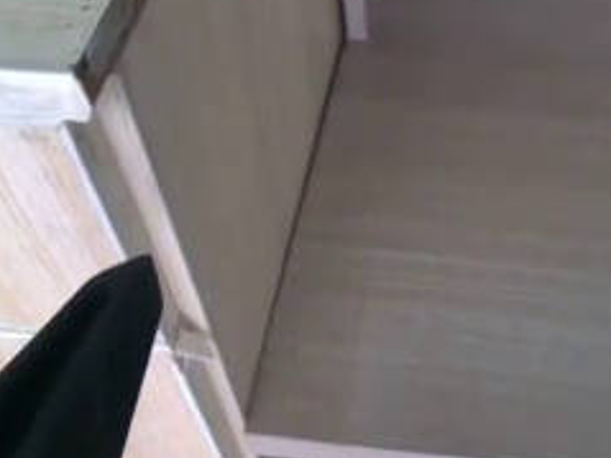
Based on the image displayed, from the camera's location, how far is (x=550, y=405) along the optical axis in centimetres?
44.8

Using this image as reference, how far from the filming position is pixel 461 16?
2.176ft

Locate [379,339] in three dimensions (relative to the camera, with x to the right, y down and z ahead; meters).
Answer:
(0.043, 0.064, 0.486)

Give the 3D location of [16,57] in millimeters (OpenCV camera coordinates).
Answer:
(-81, -48, 258)

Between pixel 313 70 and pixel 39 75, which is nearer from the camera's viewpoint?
pixel 39 75

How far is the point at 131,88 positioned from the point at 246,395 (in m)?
0.224

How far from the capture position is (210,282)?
38.4cm

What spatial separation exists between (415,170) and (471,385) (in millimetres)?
164

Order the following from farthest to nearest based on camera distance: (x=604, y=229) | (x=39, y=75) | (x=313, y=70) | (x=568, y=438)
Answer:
(x=313, y=70), (x=604, y=229), (x=568, y=438), (x=39, y=75)

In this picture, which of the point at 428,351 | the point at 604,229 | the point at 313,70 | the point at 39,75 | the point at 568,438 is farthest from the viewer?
the point at 313,70

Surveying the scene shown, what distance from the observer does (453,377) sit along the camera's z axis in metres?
0.465

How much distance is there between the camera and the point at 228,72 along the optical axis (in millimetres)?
388

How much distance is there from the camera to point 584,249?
0.514 metres

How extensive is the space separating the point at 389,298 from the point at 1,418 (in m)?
0.414

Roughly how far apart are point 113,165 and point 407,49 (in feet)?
1.272

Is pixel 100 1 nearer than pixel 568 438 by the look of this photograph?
Yes

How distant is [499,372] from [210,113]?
0.217m

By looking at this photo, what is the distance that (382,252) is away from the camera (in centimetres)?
52.5

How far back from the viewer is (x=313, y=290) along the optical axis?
0.511 metres

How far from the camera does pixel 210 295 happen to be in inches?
15.17

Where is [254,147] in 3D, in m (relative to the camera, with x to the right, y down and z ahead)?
(-0.024, -0.040, 0.437)

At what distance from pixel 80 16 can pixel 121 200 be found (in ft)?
0.218

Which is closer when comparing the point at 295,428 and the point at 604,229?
the point at 295,428
